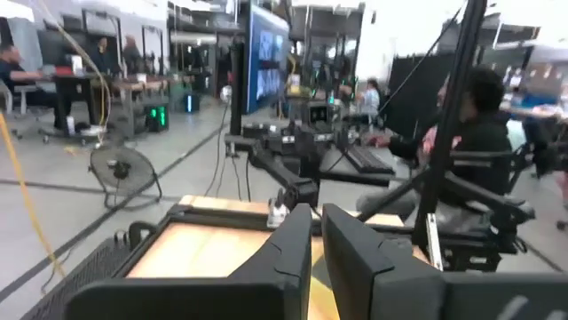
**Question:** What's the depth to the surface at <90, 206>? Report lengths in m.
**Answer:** 2.416 metres

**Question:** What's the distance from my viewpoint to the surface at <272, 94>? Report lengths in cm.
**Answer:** 147.7 centimetres

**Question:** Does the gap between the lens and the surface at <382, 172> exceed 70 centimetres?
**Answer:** Yes

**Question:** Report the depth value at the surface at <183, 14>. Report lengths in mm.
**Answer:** 5212 millimetres

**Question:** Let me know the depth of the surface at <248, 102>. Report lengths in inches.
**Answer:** 46.8 inches

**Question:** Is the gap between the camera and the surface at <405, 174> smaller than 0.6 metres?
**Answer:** No

